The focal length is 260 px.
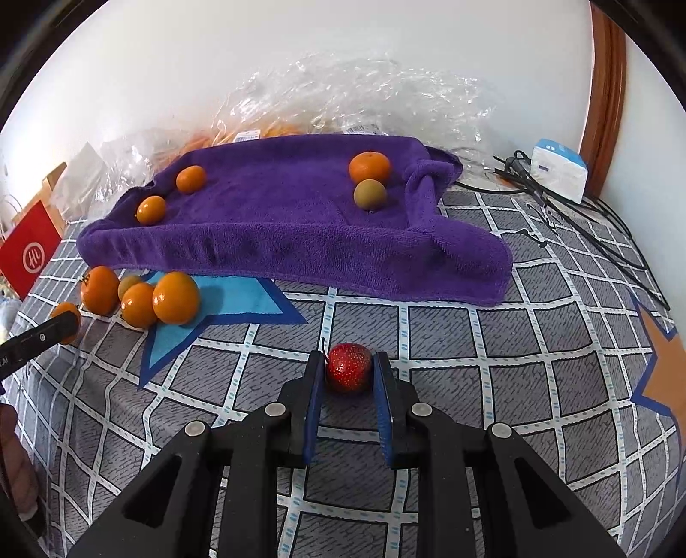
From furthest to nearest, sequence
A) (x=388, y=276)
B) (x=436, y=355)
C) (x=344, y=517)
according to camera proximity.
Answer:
(x=388, y=276), (x=436, y=355), (x=344, y=517)

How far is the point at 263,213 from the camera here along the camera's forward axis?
8.64 inches

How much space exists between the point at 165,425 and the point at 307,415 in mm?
91

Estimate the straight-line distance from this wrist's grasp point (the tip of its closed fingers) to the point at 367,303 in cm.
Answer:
4.0

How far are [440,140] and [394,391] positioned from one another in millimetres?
369

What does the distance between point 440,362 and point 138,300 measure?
0.189 metres

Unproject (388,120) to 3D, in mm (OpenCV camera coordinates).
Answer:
(55, -235, 306)

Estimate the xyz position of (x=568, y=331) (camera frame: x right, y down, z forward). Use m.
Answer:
(0.141, 0.025, 0.124)

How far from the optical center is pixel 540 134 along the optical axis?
33.6 cm

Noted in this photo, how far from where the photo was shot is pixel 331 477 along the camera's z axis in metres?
0.091

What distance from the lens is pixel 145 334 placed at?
0.142m

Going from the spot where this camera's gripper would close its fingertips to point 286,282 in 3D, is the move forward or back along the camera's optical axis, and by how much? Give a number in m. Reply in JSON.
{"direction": "forward", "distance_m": 0.039}

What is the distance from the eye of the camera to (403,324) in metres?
0.144

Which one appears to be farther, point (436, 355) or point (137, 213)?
point (137, 213)

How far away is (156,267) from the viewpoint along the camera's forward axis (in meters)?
0.180

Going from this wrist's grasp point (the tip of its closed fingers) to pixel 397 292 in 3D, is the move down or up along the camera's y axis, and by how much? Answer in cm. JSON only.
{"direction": "up", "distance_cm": 3.6}

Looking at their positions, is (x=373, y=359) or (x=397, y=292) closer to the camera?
(x=373, y=359)

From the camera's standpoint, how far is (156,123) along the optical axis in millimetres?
395

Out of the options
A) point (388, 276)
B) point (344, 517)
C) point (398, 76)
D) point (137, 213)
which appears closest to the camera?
point (344, 517)

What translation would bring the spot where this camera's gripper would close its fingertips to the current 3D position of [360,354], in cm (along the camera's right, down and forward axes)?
(0.5, -0.8, -1.3)

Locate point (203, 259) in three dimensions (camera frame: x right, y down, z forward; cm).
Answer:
(-10.3, -2.3, 16.8)

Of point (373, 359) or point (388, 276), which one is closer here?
point (373, 359)

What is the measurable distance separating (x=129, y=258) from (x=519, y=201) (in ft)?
1.304

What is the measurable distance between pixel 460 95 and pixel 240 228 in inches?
13.56

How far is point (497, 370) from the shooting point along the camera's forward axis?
119mm

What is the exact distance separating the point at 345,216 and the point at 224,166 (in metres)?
0.224

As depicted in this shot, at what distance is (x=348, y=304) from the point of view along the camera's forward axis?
0.508 feet
